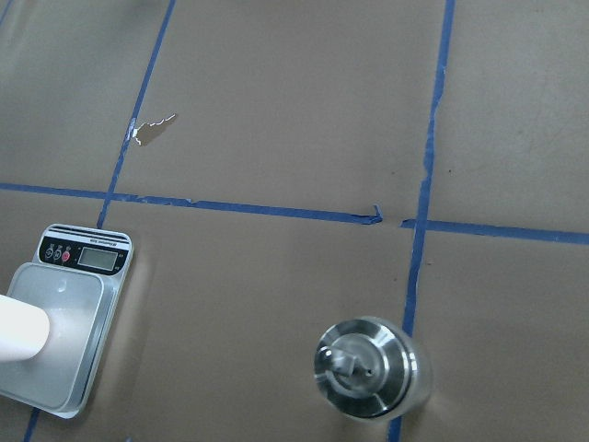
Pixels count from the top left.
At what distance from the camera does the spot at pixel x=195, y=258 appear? The estimated depth of the spot at pixel x=195, y=258 from the camera is 18.9 inches.
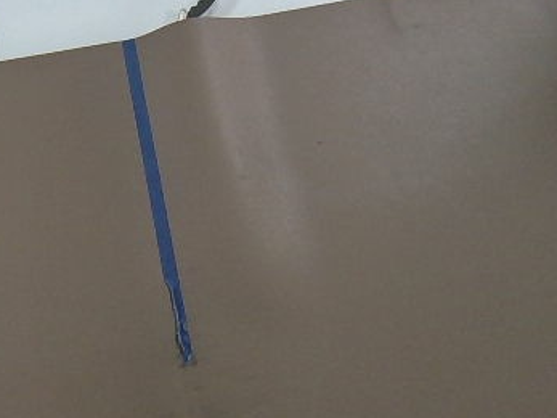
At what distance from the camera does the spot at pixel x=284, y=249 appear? The estimated depth of the spot at pixel x=284, y=249 from the camera is 19.9 inches.
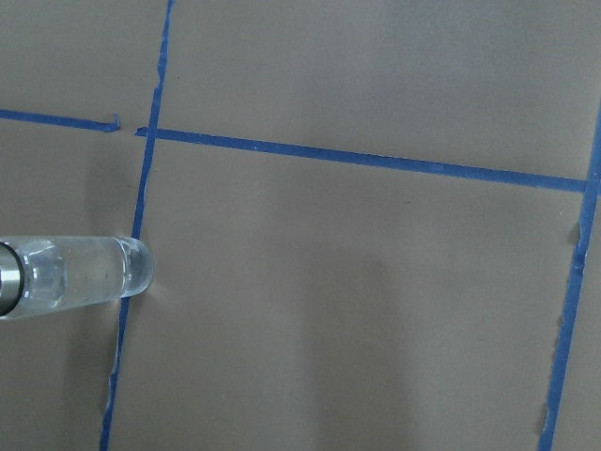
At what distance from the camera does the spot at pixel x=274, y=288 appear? The estimated depth of the spot at pixel x=274, y=288 from the camera is 16.1 inches.
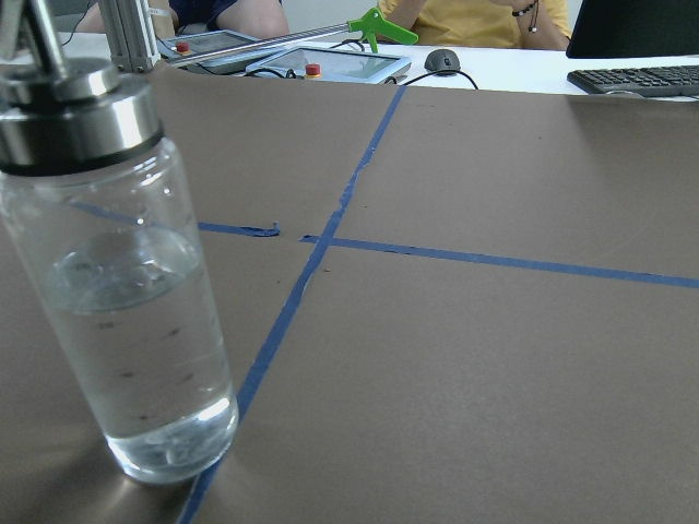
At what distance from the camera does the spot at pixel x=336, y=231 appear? The estimated depth of the spot at pixel x=336, y=231 from the camera is 15.8 inches.
